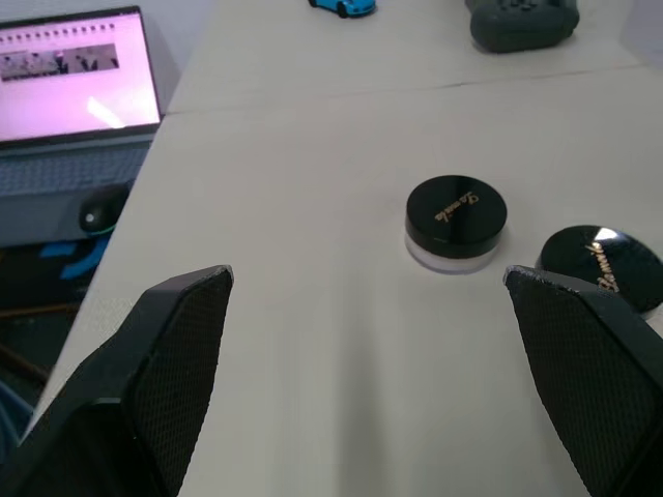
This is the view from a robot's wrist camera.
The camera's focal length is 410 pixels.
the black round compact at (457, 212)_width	49mm.
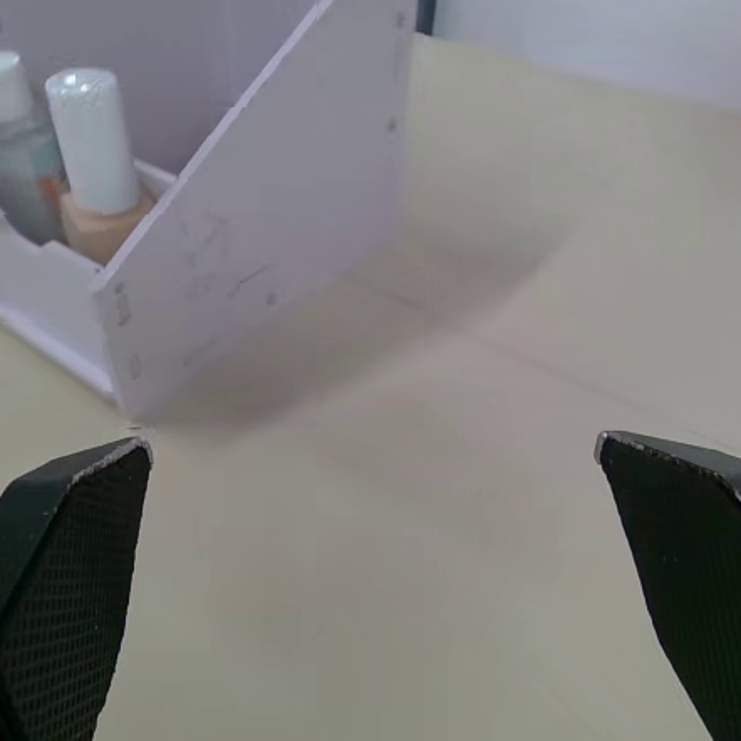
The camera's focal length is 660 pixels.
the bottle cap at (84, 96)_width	23mm.
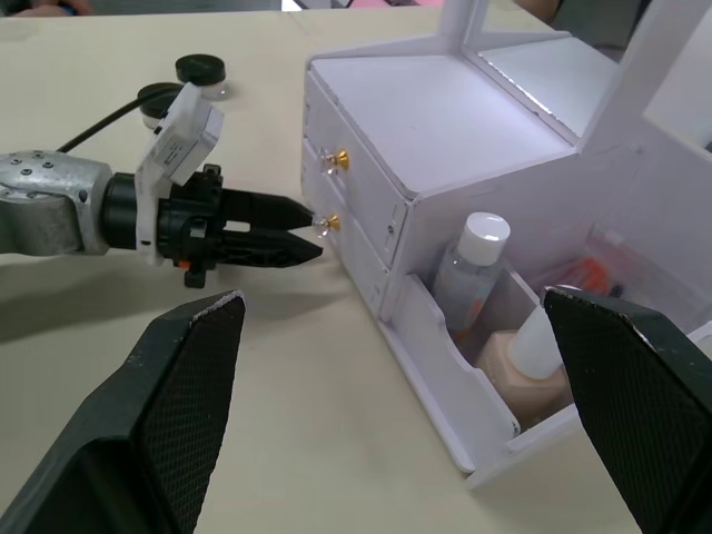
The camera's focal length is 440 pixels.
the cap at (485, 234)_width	22mm.
